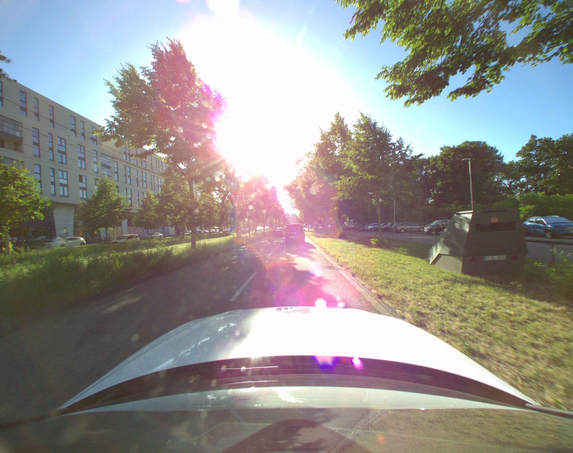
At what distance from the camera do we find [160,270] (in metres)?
7.29

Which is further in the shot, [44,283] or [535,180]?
[535,180]

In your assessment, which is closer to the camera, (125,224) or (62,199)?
(62,199)

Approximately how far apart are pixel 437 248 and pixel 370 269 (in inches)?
88.9

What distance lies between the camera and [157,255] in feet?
25.6

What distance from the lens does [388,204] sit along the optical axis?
65.2 meters

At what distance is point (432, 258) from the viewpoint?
7.04 meters

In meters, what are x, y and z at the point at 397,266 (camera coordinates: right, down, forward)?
(3.47, 1.32, 6.95)

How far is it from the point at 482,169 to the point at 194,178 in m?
76.6

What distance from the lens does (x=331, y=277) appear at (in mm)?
6321

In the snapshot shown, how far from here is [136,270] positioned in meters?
6.11

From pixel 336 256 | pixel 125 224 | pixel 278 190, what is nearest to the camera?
pixel 336 256

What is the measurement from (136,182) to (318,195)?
54547 millimetres

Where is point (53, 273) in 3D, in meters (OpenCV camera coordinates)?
(-4.52, 0.92, 4.08)

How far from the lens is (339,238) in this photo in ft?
70.5

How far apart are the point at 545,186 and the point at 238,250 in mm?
80195

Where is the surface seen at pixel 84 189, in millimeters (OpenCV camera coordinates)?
(-39845, -6867, 41410)

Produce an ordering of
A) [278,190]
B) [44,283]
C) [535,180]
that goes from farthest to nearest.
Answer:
[535,180] → [278,190] → [44,283]

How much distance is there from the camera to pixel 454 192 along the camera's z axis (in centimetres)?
5495

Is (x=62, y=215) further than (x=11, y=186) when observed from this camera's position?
Yes

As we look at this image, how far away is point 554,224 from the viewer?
47.3 feet

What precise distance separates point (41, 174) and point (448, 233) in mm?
53062

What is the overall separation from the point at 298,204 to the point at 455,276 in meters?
50.7
